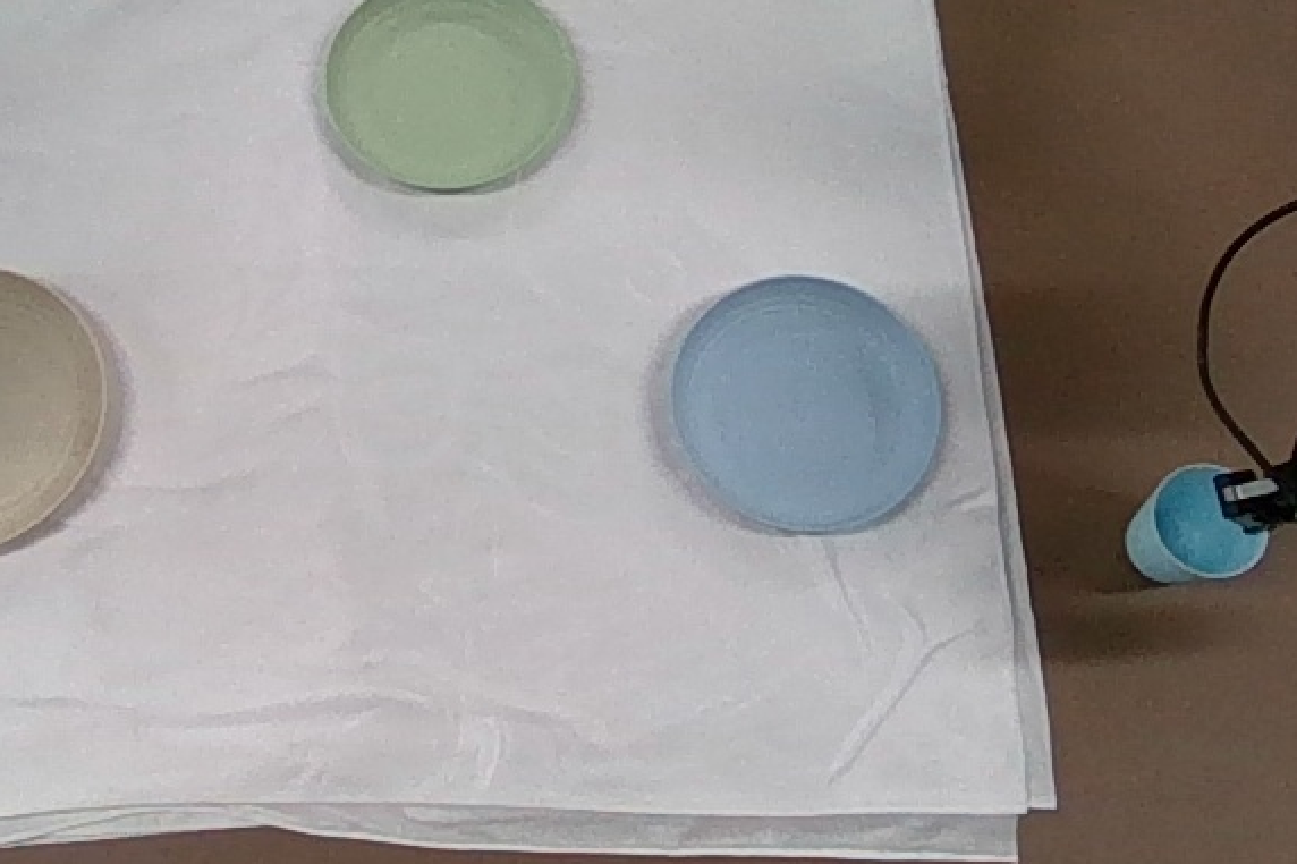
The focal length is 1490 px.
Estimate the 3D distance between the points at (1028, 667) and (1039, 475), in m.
0.142
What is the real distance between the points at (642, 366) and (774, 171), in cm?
19.8
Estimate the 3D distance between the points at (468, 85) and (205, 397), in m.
0.330
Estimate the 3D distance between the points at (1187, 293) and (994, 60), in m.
0.239
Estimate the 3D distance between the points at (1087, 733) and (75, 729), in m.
0.699
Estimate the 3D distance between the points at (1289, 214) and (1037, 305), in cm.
22.2
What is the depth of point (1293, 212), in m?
1.168
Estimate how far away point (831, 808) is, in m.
1.009
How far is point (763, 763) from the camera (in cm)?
102.3
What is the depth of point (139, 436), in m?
1.114
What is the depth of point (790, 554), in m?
1.068
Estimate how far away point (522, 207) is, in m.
1.181
